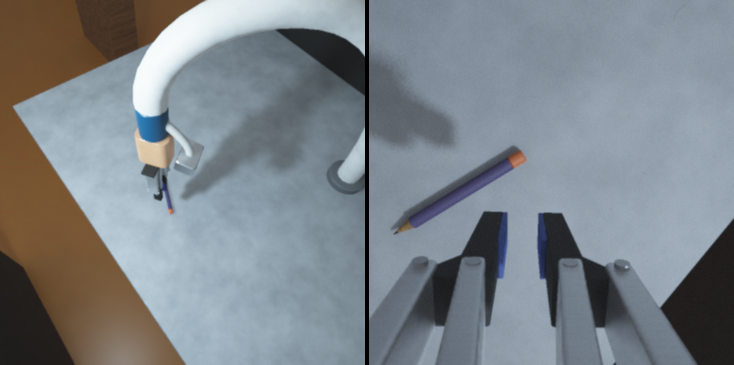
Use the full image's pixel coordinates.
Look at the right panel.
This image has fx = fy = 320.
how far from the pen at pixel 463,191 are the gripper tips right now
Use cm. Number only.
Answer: 8.2
